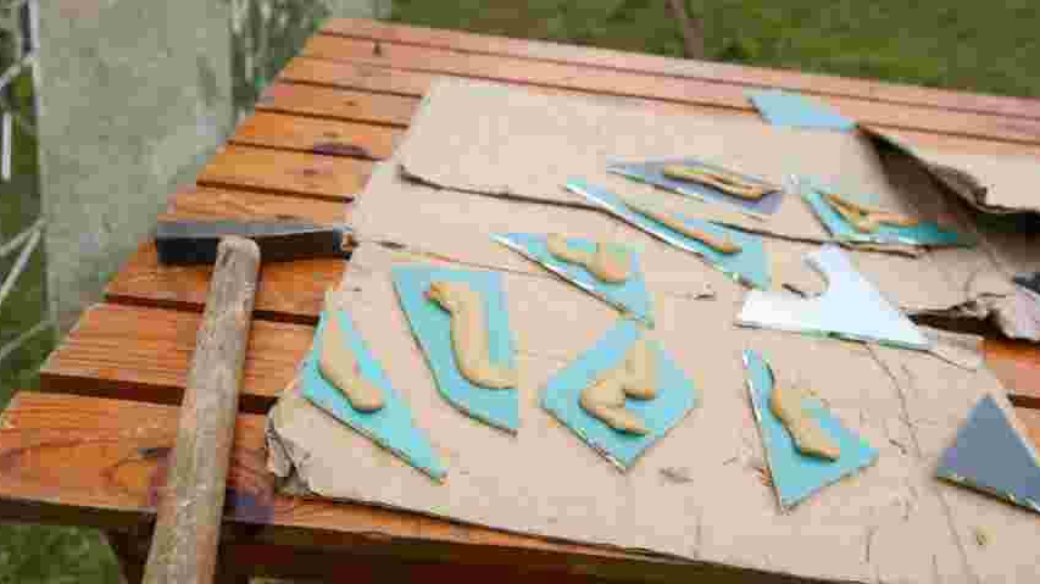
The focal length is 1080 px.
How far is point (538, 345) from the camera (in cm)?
64.7
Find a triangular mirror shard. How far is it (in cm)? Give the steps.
Pixel: (689, 234)
Opposite edges: (567, 184), (769, 270)
Span in the image = √((769 - 567)² + (270 - 184)²) = 220 px
True span ≈ 15.6 cm
Distance from the camera = focal length · true span / span in the image = 1080 · 15.6 / 220 = 76.6 cm
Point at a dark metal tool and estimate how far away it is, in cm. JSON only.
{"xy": [206, 434], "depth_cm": 54.3}
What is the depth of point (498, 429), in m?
0.583
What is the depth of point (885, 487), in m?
0.582
